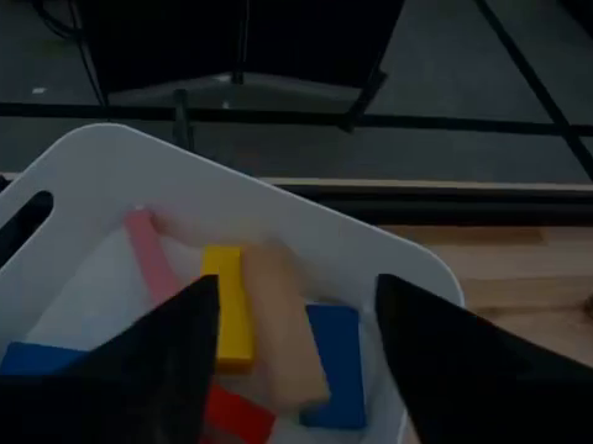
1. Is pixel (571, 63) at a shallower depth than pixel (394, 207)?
no
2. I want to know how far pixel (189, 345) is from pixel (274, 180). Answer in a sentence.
The actual distance between pixel (189, 345) and pixel (274, 180) is close to 21.6cm.
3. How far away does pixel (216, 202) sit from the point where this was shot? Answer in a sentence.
The z-distance from the camera to pixel (216, 202) is 20.7cm.
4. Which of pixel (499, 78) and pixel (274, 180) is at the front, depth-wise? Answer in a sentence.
Looking at pixel (499, 78) and pixel (274, 180), what sits nearer the lens is pixel (274, 180).
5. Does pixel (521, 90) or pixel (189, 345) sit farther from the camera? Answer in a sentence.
Of pixel (521, 90) and pixel (189, 345), the one with the larger depth is pixel (521, 90).
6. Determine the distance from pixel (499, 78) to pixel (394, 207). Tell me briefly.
Straight-line distance, pixel (499, 78) to pixel (394, 207): 203.0cm.
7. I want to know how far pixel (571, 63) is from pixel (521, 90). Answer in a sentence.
As the crow flies, pixel (571, 63) to pixel (521, 90) is 43.9cm.
